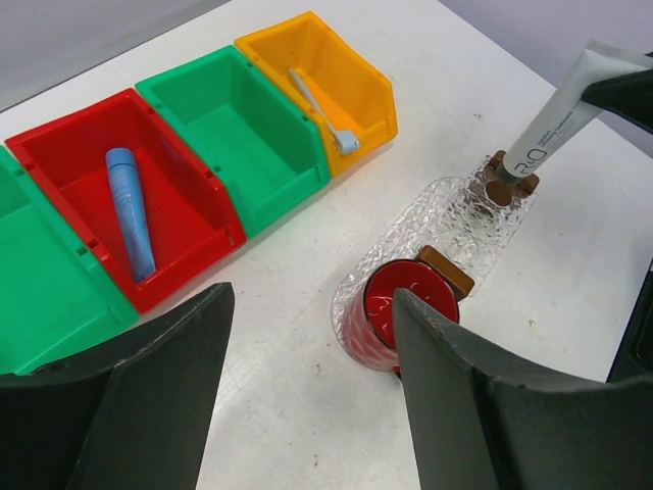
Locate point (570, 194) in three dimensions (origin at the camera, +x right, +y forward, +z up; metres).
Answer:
(0.356, 0.573, 0.080)

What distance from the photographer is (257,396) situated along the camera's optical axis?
14.57 inches

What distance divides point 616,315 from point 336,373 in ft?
1.239

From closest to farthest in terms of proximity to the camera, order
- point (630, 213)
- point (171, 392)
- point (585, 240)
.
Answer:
point (171, 392) < point (585, 240) < point (630, 213)

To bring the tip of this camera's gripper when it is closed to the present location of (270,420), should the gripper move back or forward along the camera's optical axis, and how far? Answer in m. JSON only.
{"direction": "forward", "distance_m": 0.215}

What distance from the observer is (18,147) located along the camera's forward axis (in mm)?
331

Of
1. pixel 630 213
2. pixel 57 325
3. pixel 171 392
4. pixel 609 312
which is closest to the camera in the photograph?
pixel 171 392

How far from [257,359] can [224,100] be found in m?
0.307

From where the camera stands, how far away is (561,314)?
0.485 meters

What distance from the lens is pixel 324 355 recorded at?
0.400 m

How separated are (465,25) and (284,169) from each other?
1.541 ft

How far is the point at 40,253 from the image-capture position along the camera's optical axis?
14.69 inches

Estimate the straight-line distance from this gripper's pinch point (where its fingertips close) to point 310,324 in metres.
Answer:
0.268

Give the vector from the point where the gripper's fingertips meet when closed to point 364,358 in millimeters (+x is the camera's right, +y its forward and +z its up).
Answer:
(43, 227, -85)

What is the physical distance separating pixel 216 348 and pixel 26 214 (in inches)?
14.35

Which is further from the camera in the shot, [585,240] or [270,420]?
[585,240]

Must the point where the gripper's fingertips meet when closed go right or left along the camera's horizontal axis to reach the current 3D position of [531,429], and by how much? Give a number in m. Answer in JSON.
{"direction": "right", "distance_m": 0.032}

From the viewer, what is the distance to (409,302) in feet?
0.406

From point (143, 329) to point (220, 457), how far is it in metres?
0.296

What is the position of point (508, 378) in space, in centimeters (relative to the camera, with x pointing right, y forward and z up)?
(3.2, 6.8, -2.2)

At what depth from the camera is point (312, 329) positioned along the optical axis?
40.9 cm

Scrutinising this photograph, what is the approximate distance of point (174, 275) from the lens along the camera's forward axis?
1.176ft

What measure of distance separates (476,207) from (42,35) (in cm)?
53.7

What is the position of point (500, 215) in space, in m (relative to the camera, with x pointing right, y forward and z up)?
(0.202, 0.458, 0.039)

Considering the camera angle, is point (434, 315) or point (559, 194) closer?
point (434, 315)

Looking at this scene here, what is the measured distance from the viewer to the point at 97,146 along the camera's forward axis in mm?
393
